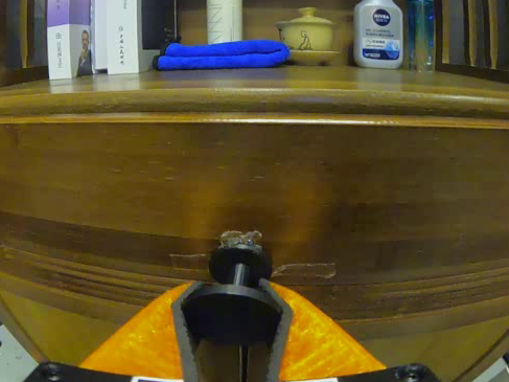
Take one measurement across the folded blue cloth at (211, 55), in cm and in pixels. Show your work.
Real size ≈ 13.5 cm
Edge pixels: (156, 58), (289, 52)
Size in the image = sqrt((289 - 156)^2 + (58 - 52)^2) = 133 px
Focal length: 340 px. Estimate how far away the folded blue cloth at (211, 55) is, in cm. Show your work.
Depth = focal length * real size / size in the image = 340 * 13.5 / 133 = 34.5 cm
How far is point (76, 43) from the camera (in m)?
0.30
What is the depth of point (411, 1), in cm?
35.4
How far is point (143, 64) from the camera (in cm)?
32.2
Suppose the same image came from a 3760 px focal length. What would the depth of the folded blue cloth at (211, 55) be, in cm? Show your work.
Depth = focal length * real size / size in the image = 3760 * 13.5 / 133 = 381.7 cm
